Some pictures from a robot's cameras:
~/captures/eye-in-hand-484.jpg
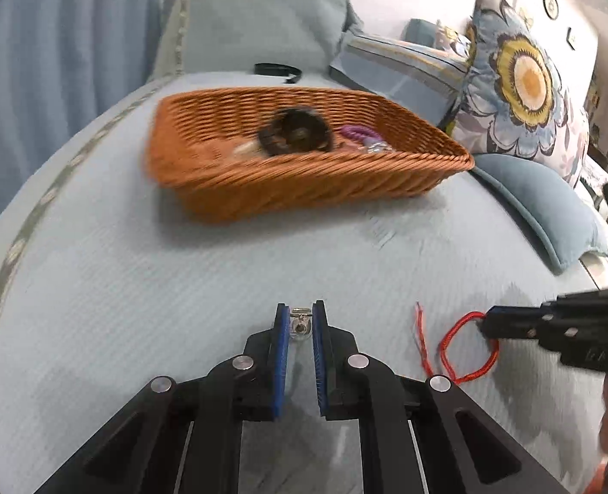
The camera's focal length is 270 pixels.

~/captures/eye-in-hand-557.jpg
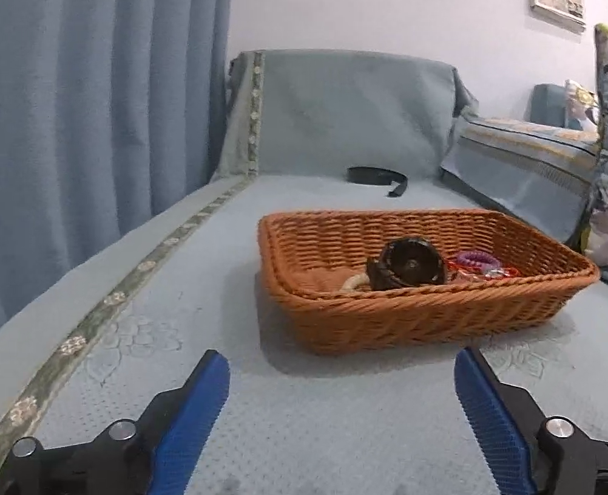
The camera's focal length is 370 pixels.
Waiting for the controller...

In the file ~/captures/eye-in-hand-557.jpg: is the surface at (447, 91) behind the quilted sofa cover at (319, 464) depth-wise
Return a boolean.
true
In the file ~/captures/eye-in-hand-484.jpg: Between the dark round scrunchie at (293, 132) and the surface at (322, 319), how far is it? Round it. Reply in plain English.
Approximately 17 cm.
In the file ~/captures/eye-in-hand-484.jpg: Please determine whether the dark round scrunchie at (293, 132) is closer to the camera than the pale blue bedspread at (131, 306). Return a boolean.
false
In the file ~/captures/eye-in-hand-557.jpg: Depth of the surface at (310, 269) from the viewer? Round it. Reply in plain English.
Close to 38 cm.
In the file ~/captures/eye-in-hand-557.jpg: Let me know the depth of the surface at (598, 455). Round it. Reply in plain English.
5 cm.
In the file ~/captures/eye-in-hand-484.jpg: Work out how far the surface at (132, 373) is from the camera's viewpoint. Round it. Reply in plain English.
10 cm or so.
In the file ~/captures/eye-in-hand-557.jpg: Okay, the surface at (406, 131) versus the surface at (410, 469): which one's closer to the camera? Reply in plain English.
The surface at (410, 469), it seems.
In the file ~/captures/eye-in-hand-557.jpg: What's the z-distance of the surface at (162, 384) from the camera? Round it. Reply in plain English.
It's about 23 cm away.
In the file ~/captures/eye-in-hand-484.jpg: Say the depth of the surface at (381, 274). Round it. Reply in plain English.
Roughly 17 cm.
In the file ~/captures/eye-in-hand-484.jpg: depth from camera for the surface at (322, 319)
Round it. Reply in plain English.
The depth is 10 cm.
